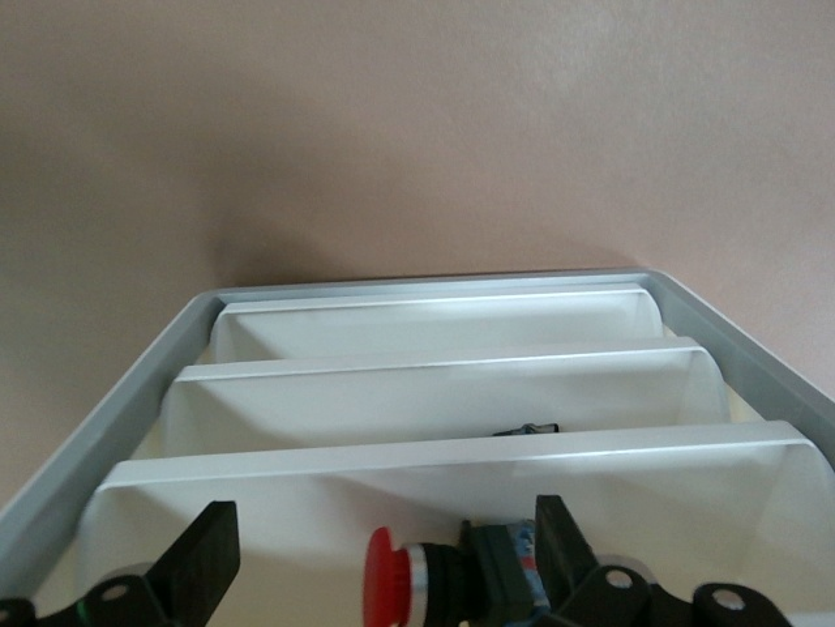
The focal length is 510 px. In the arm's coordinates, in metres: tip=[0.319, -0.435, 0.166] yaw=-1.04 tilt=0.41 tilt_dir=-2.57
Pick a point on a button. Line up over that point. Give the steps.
Button: at (431, 580)
Going straight down, the gripper lands at: (390, 481)
Offset right in the image ≈ 0.013 m
Offset up in the image ≈ -0.024 m
Image right, in the arm's axes = (cos(yaw), sin(yaw)) = (cos(-1.04), sin(-1.04)) = (0.506, -0.862)
Image up, in the arm's axes = (-sin(yaw), cos(yaw)) = (0.862, 0.506)
Move = offset right × image right + offset up × image up = 0.013 × (0.506, -0.862) + (-0.024) × (0.862, 0.506) = (-0.014, -0.023) m
Goal = tip + move = (0.319, -0.435) + (-0.014, -0.023) = (0.305, -0.458) m
Length of the move = √((-0.014)² + (-0.023)²) = 0.027 m
Already lined up (within 0.02 m)? 0.027 ≥ 0.02, so no
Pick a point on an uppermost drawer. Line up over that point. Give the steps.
Uppermost drawer: at (458, 459)
Going straight down, the gripper lands at: (390, 481)
Offset right in the image ≈ 0.024 m
Offset up in the image ≈ 0.007 m
Image right, in the arm's axes = (cos(yaw), sin(yaw)) = (cos(-1.04), sin(-1.04)) = (0.506, -0.862)
Image up, in the arm's axes = (-sin(yaw), cos(yaw)) = (0.862, 0.506)
Move = offset right × image right + offset up × image up = 0.024 × (0.506, -0.862) + 0.007 × (0.862, 0.506) = (0.018, -0.017) m
Goal = tip + move = (0.319, -0.435) + (0.018, -0.017) = (0.337, -0.452) m
Length of the move = √(0.018² + (-0.017)²) = 0.025 m
Already lined up (within 0.02 m)? 0.025 ≥ 0.02, so no
